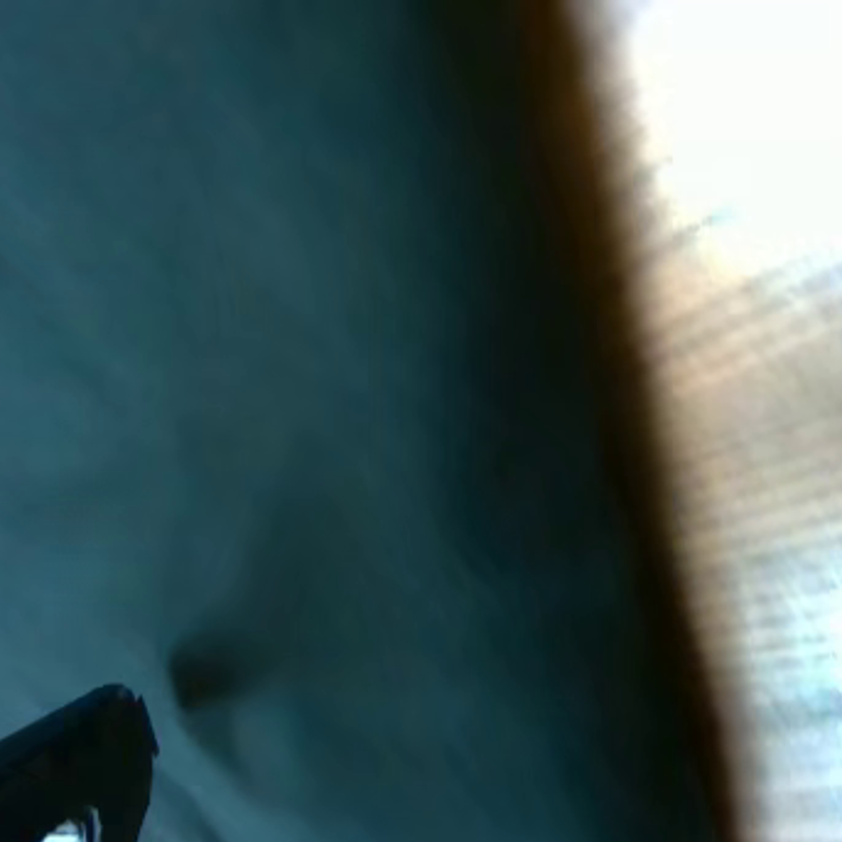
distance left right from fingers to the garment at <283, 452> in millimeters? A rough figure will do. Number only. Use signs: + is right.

-35

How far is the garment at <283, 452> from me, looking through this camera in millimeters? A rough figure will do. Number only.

122

